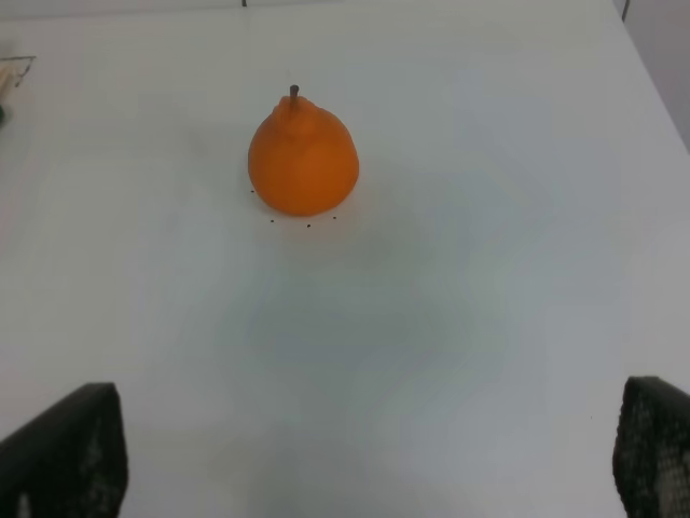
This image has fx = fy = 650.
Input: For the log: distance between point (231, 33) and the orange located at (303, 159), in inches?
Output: 10.9
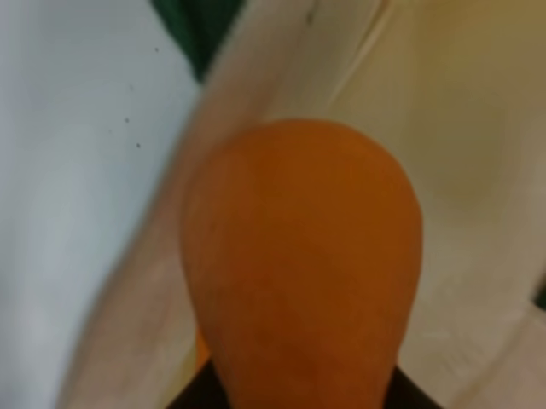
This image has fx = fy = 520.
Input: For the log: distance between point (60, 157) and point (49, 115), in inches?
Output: 1.0
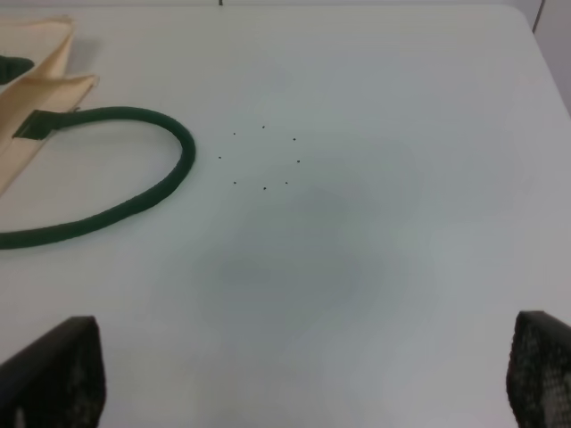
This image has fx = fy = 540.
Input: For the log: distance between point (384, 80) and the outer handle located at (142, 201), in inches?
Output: 11.8
